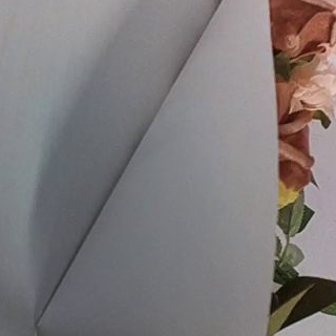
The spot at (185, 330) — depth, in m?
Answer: About 0.071 m from the camera.
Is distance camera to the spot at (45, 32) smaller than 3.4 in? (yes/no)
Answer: yes
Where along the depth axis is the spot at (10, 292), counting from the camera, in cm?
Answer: The depth is 6.2 cm.
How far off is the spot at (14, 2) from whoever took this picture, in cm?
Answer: Roughly 4.9 cm from the viewpoint.
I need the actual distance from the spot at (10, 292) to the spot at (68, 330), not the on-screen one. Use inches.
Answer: Close to 0.8 in.
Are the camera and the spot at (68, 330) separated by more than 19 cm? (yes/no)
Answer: no
